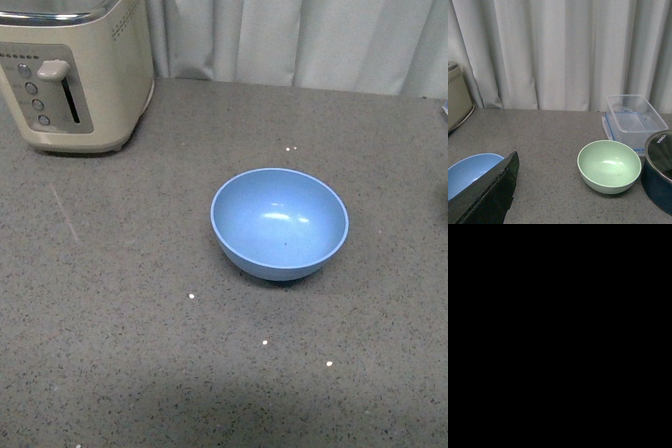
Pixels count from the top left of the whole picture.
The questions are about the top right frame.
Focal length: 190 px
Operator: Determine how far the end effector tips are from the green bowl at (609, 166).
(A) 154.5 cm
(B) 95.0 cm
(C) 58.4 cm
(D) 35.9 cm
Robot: D
